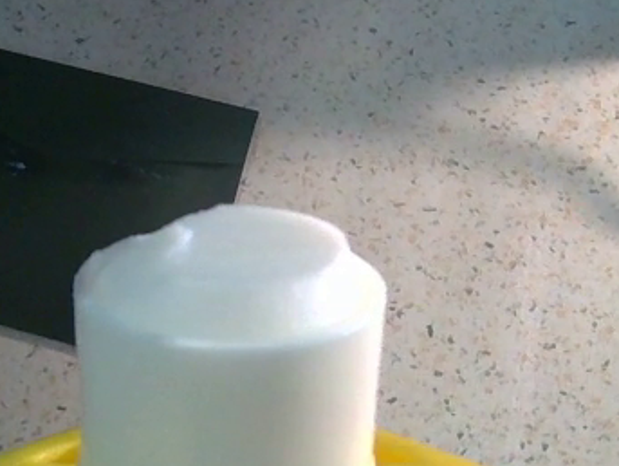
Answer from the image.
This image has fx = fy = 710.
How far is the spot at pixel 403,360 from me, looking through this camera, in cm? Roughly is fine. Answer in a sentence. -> The camera is separated from the spot at pixel 403,360 by 30 centimetres.
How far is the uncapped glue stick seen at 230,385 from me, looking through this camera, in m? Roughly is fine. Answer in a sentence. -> From where the picture was taken, the uncapped glue stick seen at 230,385 is about 0.05 metres away.
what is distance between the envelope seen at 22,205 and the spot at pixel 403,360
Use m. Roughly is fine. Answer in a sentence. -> Measured point to point, the envelope seen at 22,205 and the spot at pixel 403,360 are 0.18 metres apart.
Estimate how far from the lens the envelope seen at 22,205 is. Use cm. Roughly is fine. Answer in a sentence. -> The distance between the lens and the envelope seen at 22,205 is 30 centimetres.
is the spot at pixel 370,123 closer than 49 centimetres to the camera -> Yes
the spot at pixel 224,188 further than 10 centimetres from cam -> Yes
